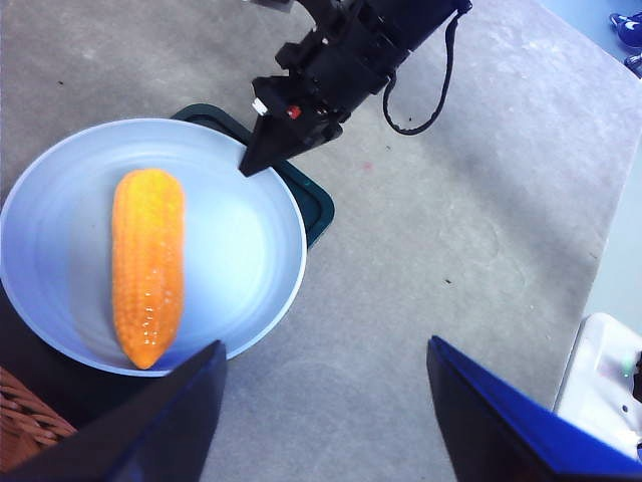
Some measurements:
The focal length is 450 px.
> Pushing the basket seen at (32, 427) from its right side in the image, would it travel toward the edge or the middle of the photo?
the edge
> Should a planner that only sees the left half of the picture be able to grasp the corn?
yes
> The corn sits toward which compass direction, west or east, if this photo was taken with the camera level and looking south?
east
